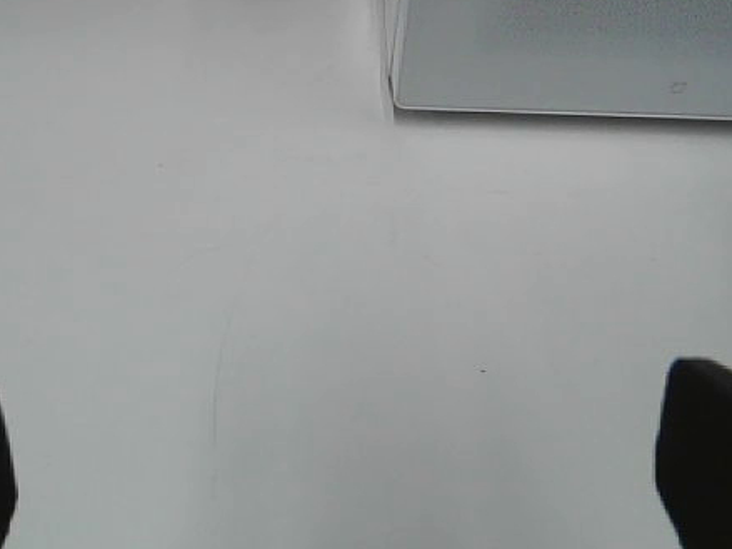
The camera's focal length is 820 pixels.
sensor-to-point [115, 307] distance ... 433 mm
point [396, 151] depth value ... 525 mm
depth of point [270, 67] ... 571 mm
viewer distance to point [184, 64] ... 567 mm
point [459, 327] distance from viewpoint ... 442 mm
